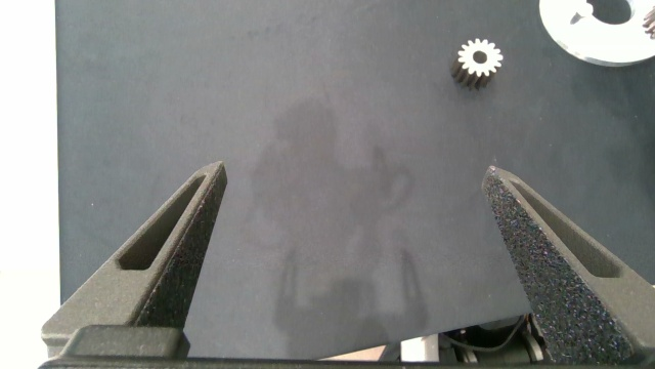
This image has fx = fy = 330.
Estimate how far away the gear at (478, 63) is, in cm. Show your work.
True size ~ 4.1 cm
Edges: (459, 51), (494, 74)
Size in pixels = sqrt((494 - 459)**2 + (74 - 51)**2) = 42 px
Distance = focal length * true size / size in pixels = 330 * 4.1 / 42 = 32.2 cm
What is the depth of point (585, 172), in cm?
32.4
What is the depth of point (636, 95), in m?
0.34
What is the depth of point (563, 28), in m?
0.35
